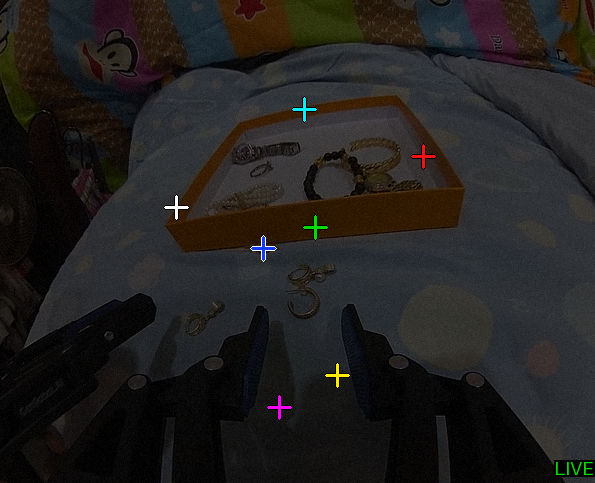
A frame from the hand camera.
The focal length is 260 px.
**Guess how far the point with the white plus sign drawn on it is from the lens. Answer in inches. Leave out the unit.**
7.7

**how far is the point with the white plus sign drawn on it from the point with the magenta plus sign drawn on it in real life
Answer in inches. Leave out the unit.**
6.5

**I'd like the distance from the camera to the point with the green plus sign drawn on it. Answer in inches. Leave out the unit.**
6.4

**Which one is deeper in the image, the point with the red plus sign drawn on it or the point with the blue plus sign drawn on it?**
point with the red plus sign drawn on it

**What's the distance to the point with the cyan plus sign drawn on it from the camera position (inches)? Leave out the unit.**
11.6

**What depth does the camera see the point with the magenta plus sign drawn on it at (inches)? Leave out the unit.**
4.1

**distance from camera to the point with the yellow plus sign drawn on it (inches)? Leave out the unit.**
4.3

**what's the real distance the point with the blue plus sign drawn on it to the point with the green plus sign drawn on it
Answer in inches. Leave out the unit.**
1.5

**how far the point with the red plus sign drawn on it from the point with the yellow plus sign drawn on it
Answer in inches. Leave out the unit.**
7.5

